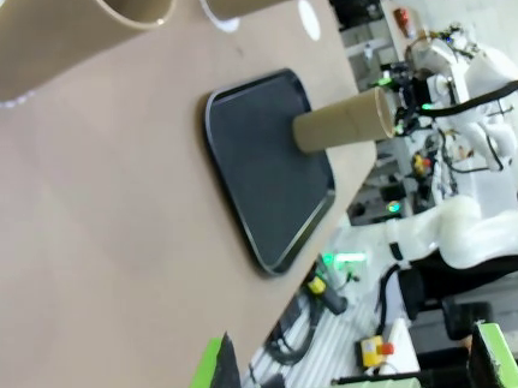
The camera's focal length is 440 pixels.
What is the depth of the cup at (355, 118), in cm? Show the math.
Physical span ≈ 16.7 cm
Edge pixels: (293, 135), (390, 110)
Apparent span = sqrt((390 - 293)^2 + (135 - 110)^2) = 100 px
Depth = focal length * physical span / apparent span = 440 * 16.7 / 100 = 73.5 cm
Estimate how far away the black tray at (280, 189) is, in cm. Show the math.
Physical span ≈ 25.9 cm
Edge pixels: (244, 85), (300, 247)
Apparent span = sqrt((300 - 244)^2 + (247 - 85)^2) = 171 px
Depth = focal length * physical span / apparent span = 440 * 25.9 / 171 = 66.6 cm
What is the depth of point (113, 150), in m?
0.381
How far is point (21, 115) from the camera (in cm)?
28.9
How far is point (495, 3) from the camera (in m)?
4.465
